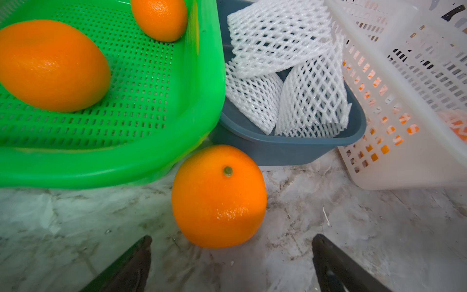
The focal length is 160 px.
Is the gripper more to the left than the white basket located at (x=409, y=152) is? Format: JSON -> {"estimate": true}
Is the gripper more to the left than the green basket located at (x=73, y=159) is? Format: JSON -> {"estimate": false}
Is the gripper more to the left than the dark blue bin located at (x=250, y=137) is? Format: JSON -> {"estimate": true}
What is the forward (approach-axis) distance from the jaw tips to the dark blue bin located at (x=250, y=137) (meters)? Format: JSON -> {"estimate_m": 0.046}
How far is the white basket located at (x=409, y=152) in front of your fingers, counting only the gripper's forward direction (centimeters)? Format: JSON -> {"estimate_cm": 5.1}
